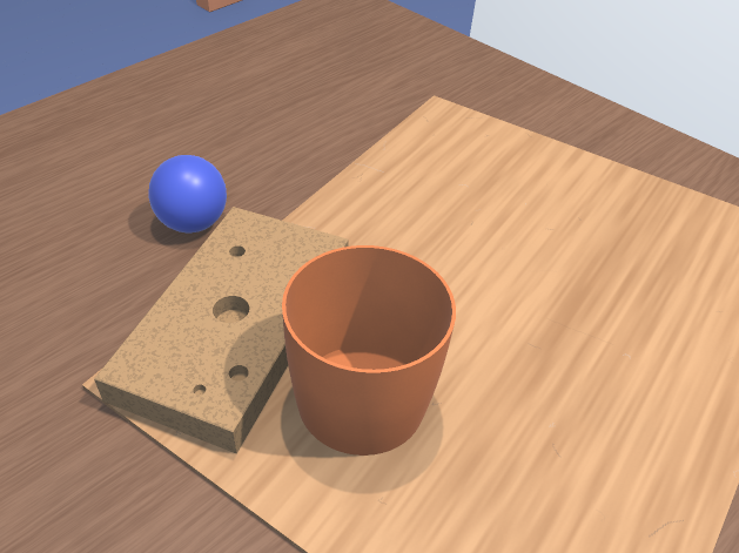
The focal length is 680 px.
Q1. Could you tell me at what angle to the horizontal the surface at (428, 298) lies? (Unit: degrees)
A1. 88

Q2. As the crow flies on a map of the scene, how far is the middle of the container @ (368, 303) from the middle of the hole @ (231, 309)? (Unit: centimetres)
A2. 7

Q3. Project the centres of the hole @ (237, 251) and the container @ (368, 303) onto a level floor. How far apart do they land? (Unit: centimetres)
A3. 9

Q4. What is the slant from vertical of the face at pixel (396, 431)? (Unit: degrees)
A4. 6

